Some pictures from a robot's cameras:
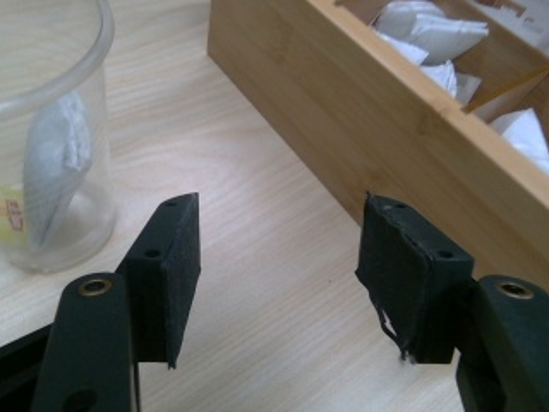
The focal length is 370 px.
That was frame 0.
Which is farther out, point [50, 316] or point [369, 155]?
point [369, 155]

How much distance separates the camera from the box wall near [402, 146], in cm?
15.1 cm

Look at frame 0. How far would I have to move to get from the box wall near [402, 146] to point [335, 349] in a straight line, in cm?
8.7 cm

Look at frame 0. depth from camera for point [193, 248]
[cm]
9.7 cm

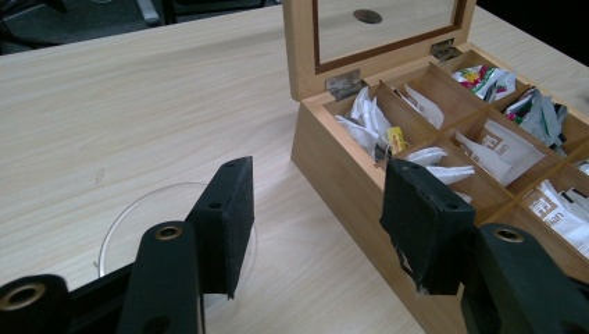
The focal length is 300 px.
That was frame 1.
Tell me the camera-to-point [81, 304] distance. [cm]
6.1 cm

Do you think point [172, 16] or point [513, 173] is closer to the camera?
point [513, 173]

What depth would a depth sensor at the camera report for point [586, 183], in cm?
22.5 cm

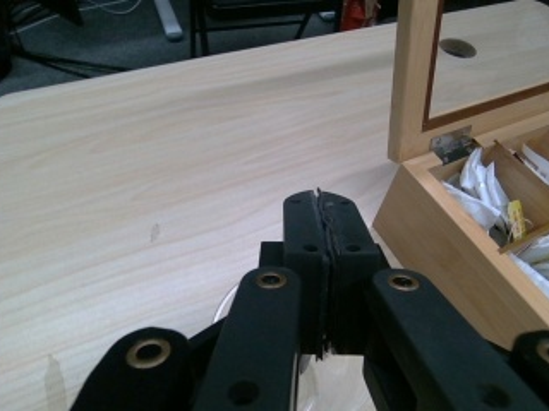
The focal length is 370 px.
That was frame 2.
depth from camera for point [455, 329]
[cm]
6.0 cm

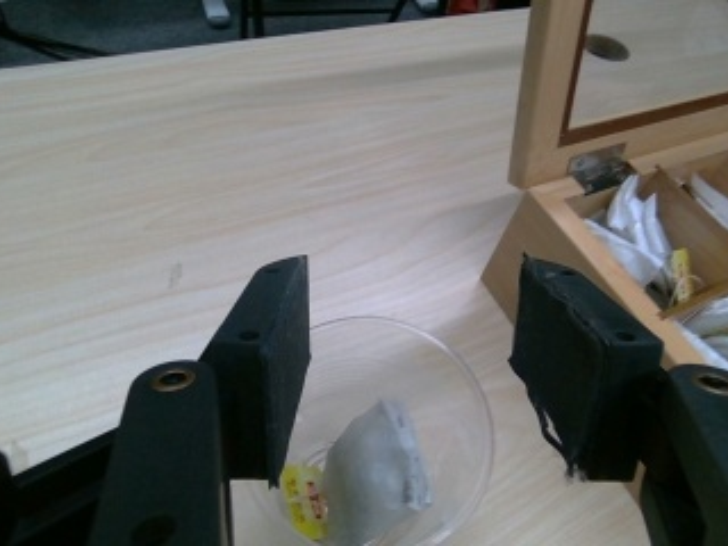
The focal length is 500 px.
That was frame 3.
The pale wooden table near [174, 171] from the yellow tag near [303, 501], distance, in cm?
22.2 cm

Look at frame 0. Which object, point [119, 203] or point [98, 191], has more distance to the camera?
point [119, 203]

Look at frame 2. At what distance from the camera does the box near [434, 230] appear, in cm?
23.7 cm

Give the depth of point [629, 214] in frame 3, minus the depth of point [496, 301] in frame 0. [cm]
16.4 cm

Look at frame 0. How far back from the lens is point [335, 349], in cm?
15.5 cm

